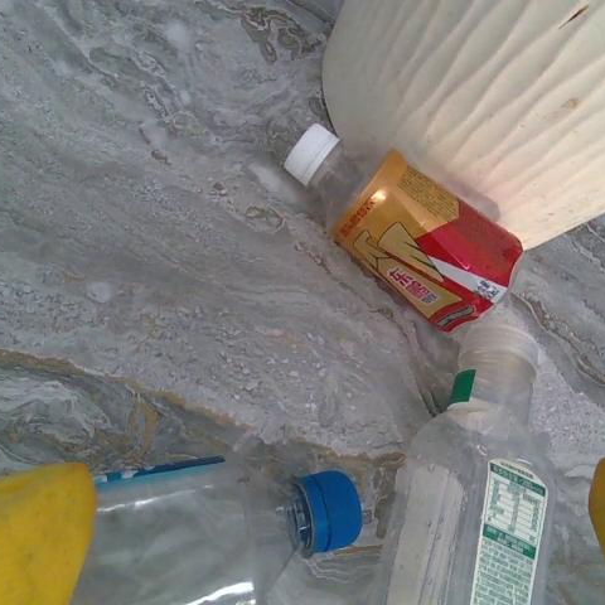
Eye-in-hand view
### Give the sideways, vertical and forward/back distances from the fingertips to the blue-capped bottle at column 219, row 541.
5.1 centimeters to the left, then 11.1 centimeters down, then 7.7 centimeters forward

